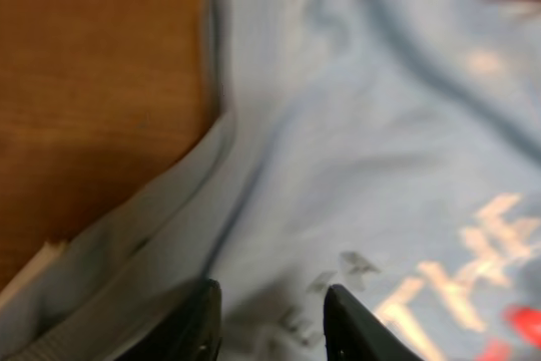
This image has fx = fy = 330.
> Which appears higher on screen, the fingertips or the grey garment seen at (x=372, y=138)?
the grey garment seen at (x=372, y=138)
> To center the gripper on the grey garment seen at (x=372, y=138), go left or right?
right
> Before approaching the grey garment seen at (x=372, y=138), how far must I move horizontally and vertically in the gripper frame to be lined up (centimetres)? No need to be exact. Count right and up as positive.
(4, 3)
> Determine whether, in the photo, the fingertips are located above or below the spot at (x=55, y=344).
above
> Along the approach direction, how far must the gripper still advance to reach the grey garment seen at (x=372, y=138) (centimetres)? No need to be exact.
6
